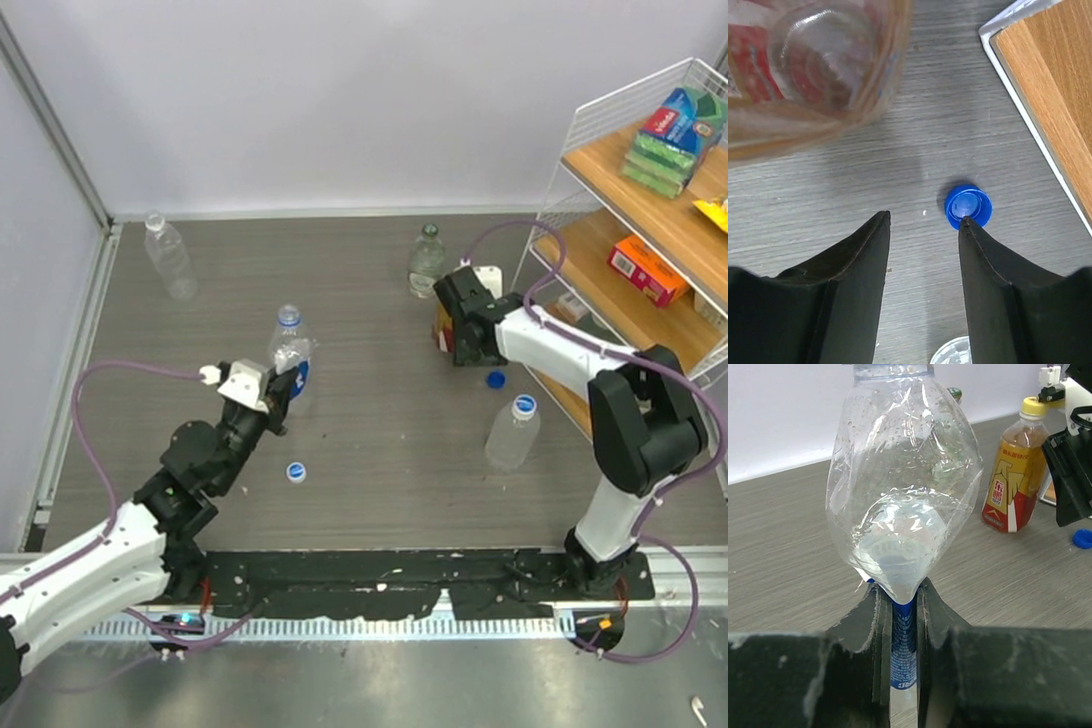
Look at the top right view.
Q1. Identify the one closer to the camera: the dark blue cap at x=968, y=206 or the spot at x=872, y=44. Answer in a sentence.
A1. Comparing how far the dark blue cap at x=968, y=206 and the spot at x=872, y=44 are from the camera, the nearer is the spot at x=872, y=44.

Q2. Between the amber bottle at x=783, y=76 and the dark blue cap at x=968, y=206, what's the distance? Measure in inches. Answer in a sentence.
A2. The distance separating the amber bottle at x=783, y=76 and the dark blue cap at x=968, y=206 is roughly 5.4 in.

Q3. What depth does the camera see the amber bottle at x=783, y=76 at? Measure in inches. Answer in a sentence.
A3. In this image, the depth of the amber bottle at x=783, y=76 is roughly 6.4 in.

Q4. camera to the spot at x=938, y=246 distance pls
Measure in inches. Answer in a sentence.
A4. The camera sees the spot at x=938, y=246 at a depth of 8.3 in.

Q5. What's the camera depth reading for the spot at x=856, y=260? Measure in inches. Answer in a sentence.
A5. The scene depth at the spot at x=856, y=260 is 3.3 in.

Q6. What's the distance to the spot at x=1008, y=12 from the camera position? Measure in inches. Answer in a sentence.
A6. Looking through the camera, the spot at x=1008, y=12 is about 6.3 in away.

